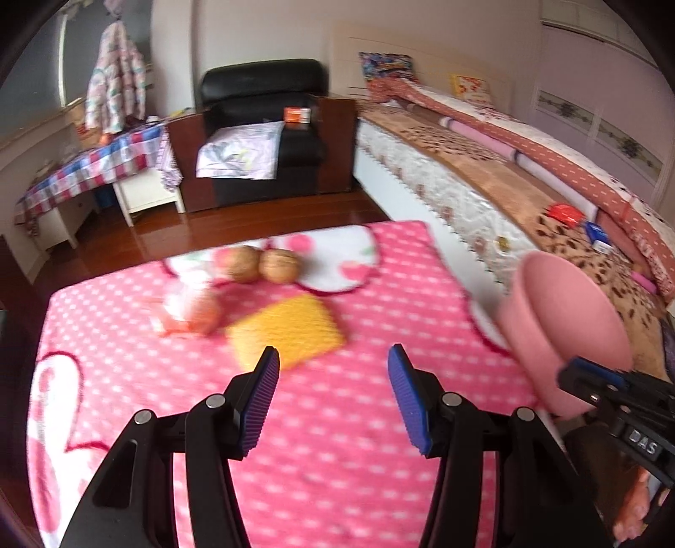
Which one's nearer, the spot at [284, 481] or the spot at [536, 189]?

The spot at [284, 481]

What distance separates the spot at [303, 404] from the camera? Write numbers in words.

Seventeen centimetres

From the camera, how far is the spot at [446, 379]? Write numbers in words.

Nineteen centimetres

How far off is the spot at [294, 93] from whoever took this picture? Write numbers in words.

One hundred twenty-seven centimetres

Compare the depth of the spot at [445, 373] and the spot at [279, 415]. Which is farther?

The spot at [445, 373]

